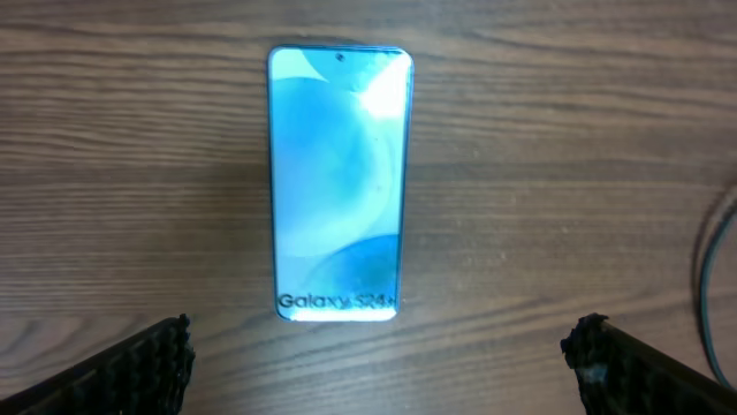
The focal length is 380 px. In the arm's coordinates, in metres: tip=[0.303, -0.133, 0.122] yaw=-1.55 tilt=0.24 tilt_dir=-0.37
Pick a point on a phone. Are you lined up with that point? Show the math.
Phone: pixel (339, 85)
Going straight down, the gripper lands at: (348, 217)
Error right in the image ~ -0.005 m
Error up in the image ~ 0.071 m
Image right, in the arm's axes = (cos(yaw), sin(yaw)) = (cos(-1.55), sin(-1.55)) = (0.021, -1.000)
Image up, in the arm's axes = (-sin(yaw), cos(yaw)) = (1.000, 0.021)
Move = error right * image right + error up * image up = -0.005 * (0.021, -1.000) + 0.071 * (1.000, 0.021) = (0.071, 0.006) m
Goal = tip + move = (0.303, -0.133) + (0.071, 0.006) = (0.374, -0.127) m
Distance to move = sqrt(0.071**2 + 0.006**2) = 0.071 m
Lined up (within 0.02 m)? 0.071 >= 0.02, so no
